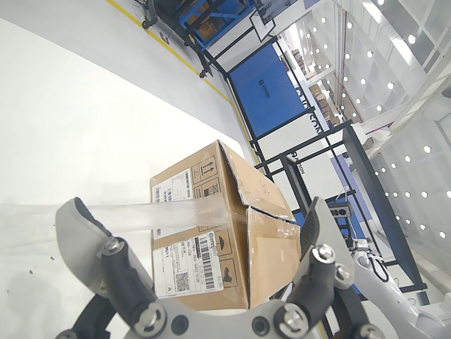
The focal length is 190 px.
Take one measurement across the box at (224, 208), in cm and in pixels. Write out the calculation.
Actual size ~ 21.7 cm
Endpoints: (222, 142), (228, 308)
Size in pixels = sqrt((228 - 222)**2 + (308 - 142)**2) = 166 px
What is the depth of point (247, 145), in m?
3.270
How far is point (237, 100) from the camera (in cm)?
359.6
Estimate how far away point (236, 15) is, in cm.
268.4
